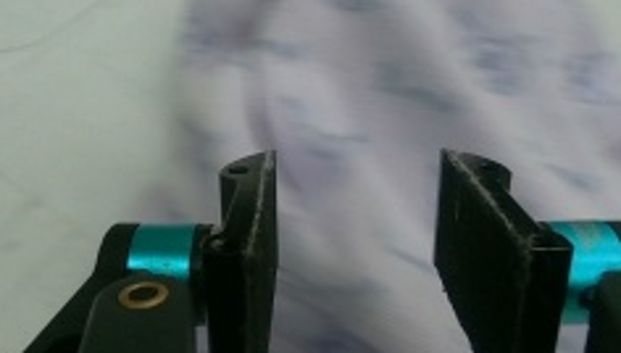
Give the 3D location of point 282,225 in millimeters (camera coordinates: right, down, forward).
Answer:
(-9, 16, 189)

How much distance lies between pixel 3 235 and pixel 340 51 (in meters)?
0.14

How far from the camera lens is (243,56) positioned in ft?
0.76

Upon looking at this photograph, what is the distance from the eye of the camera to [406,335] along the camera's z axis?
0.17 m

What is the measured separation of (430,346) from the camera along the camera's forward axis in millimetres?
172

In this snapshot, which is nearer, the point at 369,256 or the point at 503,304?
the point at 503,304

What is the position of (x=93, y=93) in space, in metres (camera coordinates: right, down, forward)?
(-0.083, -0.032, 0.216)

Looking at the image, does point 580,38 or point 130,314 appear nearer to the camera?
point 130,314

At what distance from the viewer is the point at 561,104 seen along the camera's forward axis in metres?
0.24

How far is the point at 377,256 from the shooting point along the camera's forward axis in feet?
0.62

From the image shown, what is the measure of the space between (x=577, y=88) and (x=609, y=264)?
18.6 centimetres

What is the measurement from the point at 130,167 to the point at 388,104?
3.92 inches

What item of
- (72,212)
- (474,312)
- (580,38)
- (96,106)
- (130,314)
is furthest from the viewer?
(580,38)

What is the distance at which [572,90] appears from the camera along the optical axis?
0.24m

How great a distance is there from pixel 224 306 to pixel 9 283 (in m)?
0.12

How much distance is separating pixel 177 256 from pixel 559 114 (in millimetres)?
197

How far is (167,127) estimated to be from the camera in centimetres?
21.0

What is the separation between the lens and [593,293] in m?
0.08

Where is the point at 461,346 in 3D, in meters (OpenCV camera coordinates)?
(0.046, 0.051, 0.173)

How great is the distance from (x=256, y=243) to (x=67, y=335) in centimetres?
2.7

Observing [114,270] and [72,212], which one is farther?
[72,212]

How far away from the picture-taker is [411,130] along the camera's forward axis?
218mm

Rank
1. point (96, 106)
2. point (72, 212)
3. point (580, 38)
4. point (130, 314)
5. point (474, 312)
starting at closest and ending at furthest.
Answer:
point (130, 314) < point (474, 312) < point (72, 212) < point (96, 106) < point (580, 38)
